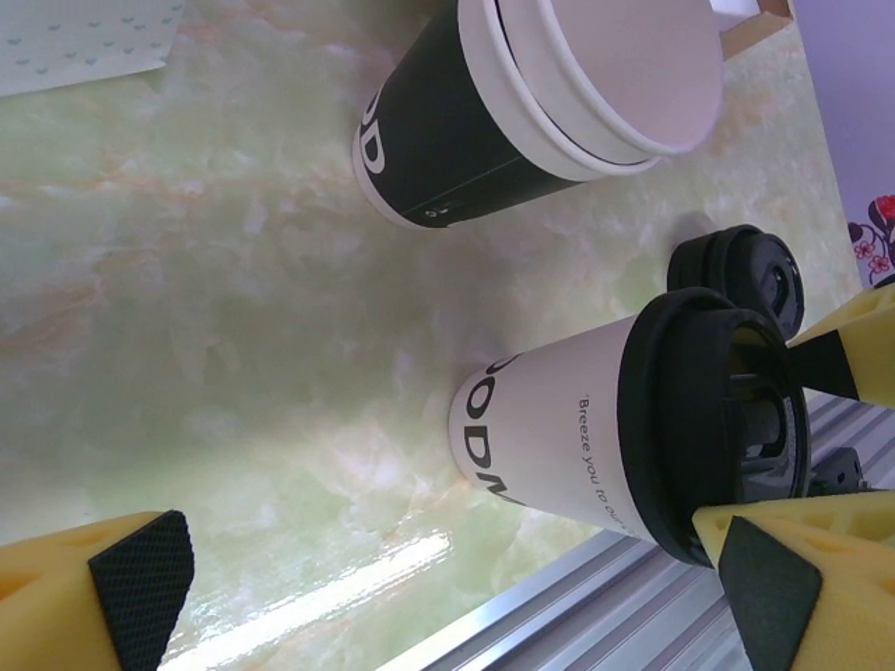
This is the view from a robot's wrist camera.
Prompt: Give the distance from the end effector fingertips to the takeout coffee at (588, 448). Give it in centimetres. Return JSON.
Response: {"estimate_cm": 8.7}

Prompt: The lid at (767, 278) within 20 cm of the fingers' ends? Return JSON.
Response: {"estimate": false}

